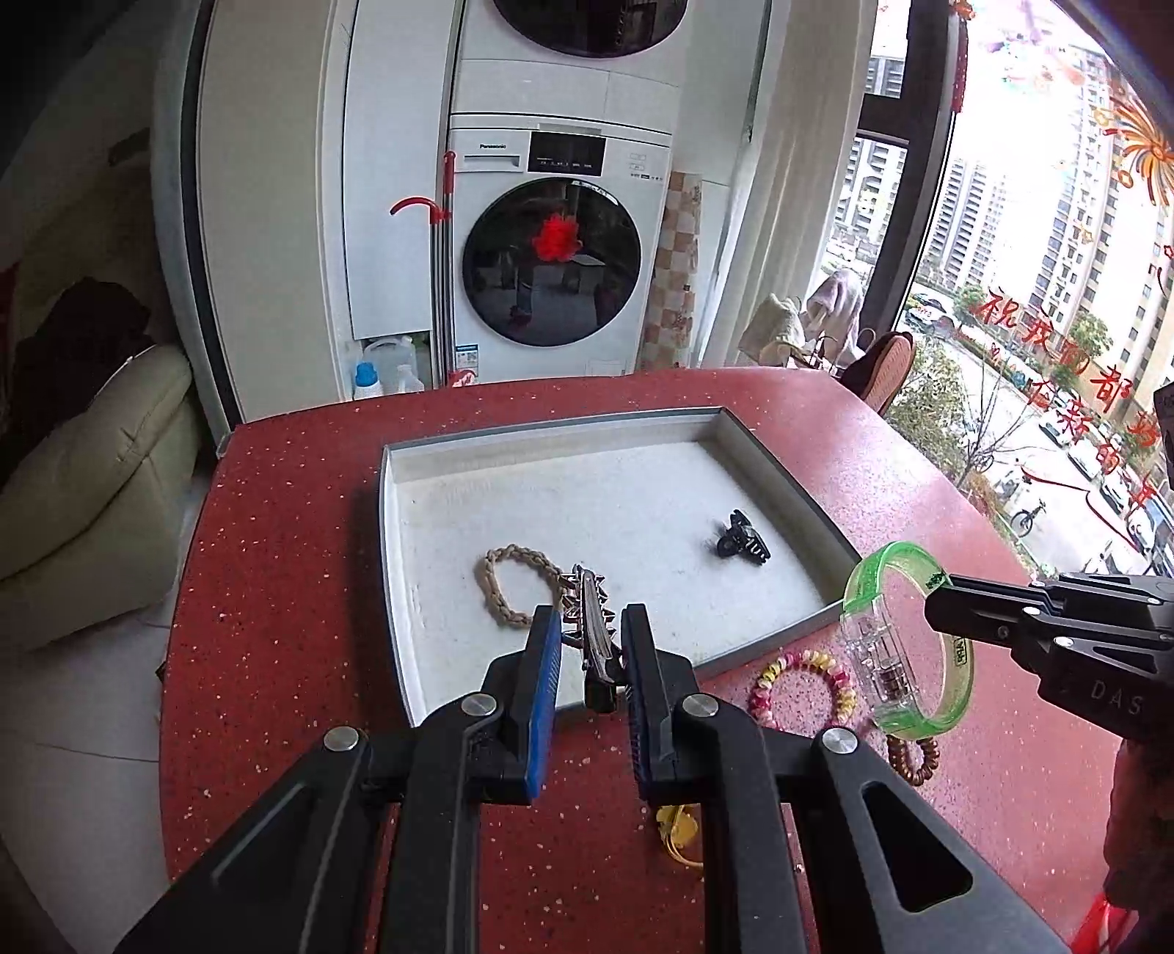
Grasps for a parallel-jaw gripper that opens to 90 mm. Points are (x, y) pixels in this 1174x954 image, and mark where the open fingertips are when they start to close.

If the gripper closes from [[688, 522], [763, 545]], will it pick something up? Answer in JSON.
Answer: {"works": false, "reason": "slips"}

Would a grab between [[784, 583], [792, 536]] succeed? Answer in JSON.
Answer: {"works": false, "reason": "misses"}

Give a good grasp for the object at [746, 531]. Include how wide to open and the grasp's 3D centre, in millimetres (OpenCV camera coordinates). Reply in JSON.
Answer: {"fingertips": [[710, 525], [780, 561]], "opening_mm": 57, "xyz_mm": [109, 29, 309]}

